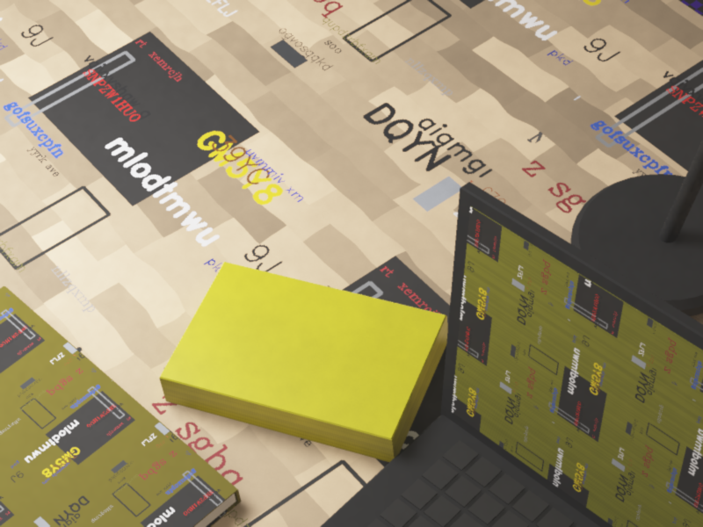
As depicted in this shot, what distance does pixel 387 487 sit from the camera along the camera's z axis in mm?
1032

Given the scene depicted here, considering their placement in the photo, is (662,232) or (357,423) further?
(662,232)

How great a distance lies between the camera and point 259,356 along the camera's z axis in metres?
1.089

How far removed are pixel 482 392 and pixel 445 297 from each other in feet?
0.449

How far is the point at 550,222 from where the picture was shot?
118.0 centimetres

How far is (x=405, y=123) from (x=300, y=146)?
0.082 m

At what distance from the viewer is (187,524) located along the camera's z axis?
1025 millimetres

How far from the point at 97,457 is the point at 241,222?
22.5 cm

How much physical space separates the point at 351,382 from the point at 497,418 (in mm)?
103

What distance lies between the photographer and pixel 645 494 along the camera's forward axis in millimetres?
952

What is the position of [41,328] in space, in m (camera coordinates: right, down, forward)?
(-0.212, 0.045, 1.138)

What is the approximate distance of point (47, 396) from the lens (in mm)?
1100

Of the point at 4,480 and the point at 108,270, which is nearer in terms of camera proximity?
the point at 4,480

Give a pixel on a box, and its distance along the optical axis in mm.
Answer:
(307,360), 1083 mm

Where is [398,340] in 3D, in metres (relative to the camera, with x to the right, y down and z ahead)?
(0.031, 0.050, 1.088)

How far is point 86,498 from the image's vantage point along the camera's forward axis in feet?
3.425

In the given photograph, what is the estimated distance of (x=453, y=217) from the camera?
3.909 feet

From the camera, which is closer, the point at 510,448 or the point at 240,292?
the point at 510,448
